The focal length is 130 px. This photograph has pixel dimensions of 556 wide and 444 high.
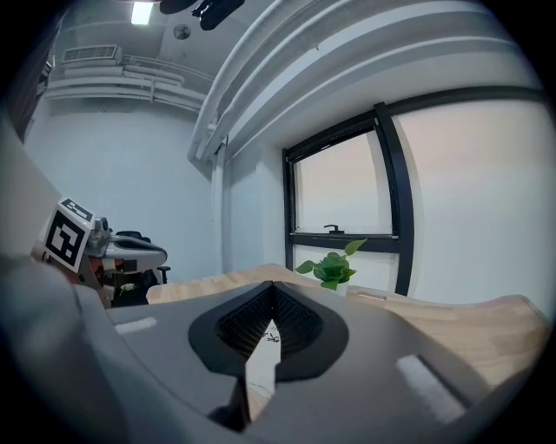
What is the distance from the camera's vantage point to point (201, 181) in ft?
5.053

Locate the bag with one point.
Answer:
[263,360]

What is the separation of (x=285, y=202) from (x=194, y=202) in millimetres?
1138

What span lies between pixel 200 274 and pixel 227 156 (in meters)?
1.518

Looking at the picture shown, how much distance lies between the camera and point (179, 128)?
1.308m

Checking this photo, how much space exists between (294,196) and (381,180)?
27.26 inches

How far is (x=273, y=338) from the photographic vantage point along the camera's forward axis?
0.259m

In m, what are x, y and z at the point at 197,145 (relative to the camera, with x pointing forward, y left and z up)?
(1.223, 0.877, 0.862)

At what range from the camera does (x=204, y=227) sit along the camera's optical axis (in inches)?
60.37

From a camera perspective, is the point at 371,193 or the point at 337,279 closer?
the point at 337,279

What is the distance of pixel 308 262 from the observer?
44.6cm

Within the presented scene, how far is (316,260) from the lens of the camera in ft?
3.289

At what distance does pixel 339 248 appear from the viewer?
0.850m

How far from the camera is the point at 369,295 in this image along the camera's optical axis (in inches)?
15.61

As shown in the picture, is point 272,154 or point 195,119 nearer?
point 272,154

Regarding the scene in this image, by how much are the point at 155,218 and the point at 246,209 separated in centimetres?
107.9

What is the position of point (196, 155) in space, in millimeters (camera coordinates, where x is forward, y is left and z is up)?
(1465, 1038, 872)

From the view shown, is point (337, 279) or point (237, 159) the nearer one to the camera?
point (337, 279)
